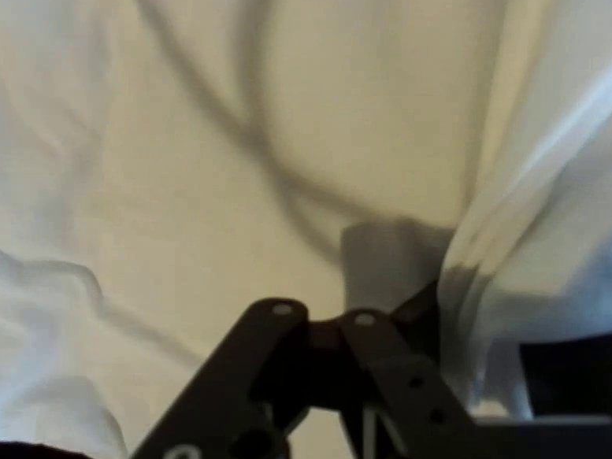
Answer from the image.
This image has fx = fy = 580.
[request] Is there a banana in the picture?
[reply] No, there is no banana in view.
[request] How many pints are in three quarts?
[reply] Six pints
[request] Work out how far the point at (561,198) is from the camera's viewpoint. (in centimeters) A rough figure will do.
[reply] 14 cm
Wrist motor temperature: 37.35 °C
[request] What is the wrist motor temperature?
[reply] 37.35 °C
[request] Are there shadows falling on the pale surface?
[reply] Yes, there are shadows on it.
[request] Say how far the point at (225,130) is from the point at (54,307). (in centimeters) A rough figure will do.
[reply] 9 cm
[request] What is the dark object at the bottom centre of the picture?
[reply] It is the robot's black gripper.
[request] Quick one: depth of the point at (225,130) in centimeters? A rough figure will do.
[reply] 18 cm
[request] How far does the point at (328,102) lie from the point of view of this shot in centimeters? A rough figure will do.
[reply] 17 cm
